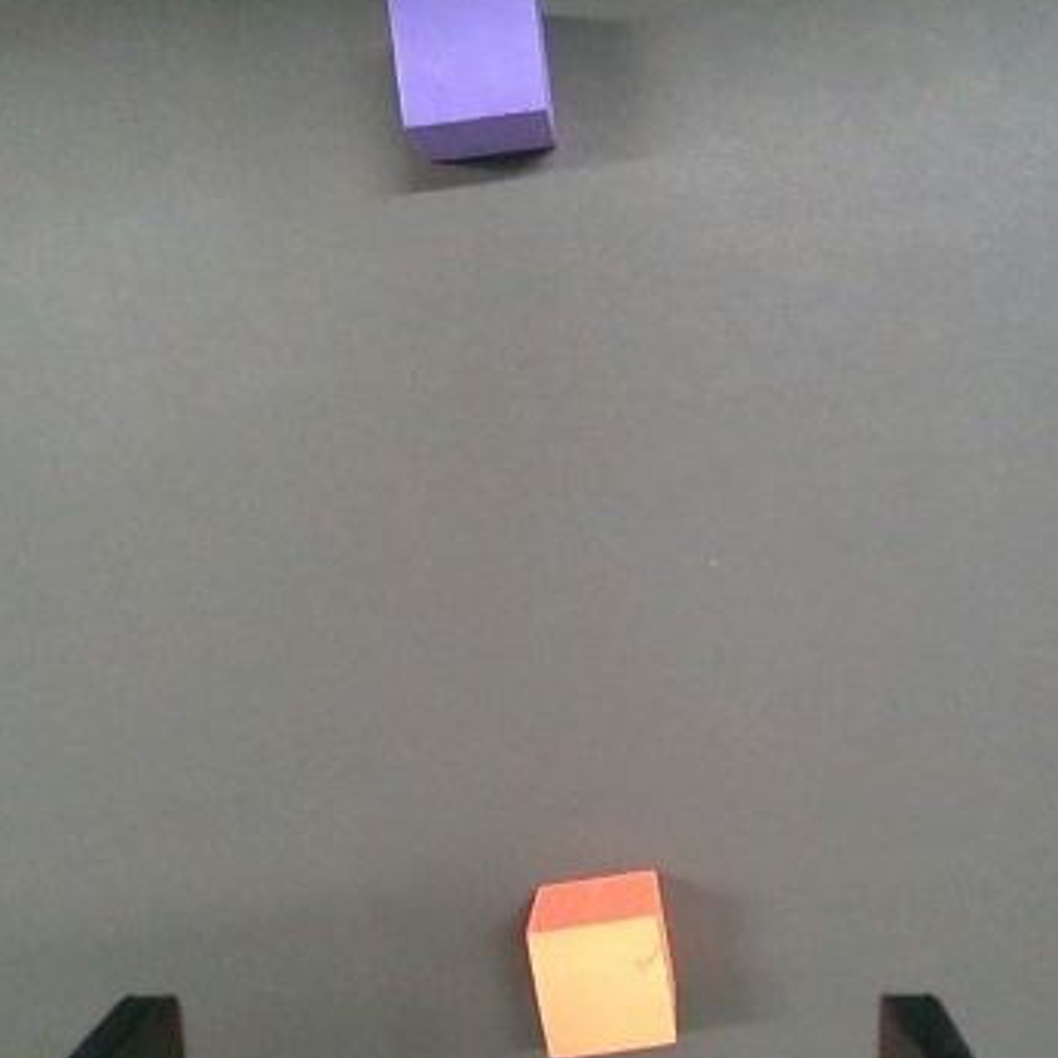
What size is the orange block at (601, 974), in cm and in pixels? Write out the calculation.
Real size ≈ 8.1 cm
Edges: (588, 878), (613, 1051)
Apparent size = sqrt((613 - 588)^2 + (1051 - 878)^2) = 175 px
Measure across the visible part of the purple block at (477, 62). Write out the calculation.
Real size ≈ 6.2 cm
Edges: (399, 73), (544, 53)
Apparent size = sqrt((544 - 399)^2 + (73 - 53)^2) = 146 px
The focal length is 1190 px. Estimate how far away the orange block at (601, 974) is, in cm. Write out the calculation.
Depth = focal length * real size / apparent size = 1190 * 8.1 / 175 = 55.1 cm
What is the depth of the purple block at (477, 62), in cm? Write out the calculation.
Depth = focal length * real size / apparent size = 1190 * 6.2 / 146 = 50.5 cm
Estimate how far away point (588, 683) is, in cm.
58.3
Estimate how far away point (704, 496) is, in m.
0.568
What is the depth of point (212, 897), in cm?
60.8
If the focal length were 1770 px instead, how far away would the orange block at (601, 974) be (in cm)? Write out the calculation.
Depth = focal length * real size / apparent size = 1770 * 8.1 / 175 = 81.9 cm
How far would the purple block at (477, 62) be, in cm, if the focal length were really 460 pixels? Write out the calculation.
Depth = focal length * real size / apparent size = 460 * 6.2 / 146 = 19.5 cm
